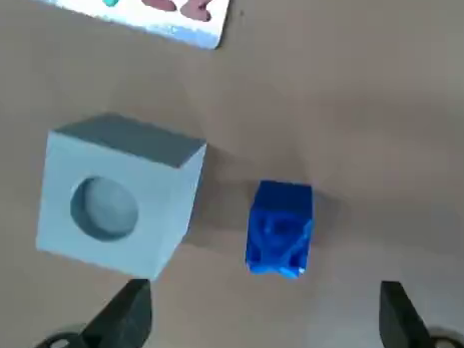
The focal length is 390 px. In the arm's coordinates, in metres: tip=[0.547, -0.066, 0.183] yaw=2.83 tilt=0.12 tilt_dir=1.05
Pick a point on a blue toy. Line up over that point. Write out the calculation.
Blue toy: at (281, 227)
Where the gripper would land: (287, 166)
Gap right in the picture ≈ -0.002 m
Gap up in the picture ≈ -0.026 m
Picture right, in the arm's axes = (cos(yaw), sin(yaw)) = (cos(2.83), sin(2.83)) = (-0.952, 0.307)
Picture up, in the arm's axes = (-sin(yaw), cos(yaw)) = (-0.307, -0.952)
Move = gap right · picture right + gap up · picture up = -0.002 · (-0.952, 0.307) + (-0.026) · (-0.307, -0.952) = (0.010, 0.024) m
Target = tip + move = (0.547, -0.066) + (0.010, 0.024) = (0.557, -0.042) m
Distance to move = √(0.010² + 0.024²) = 0.026 m
Already lined up (within 0.02 m)? 0.026 ≥ 0.02, so no
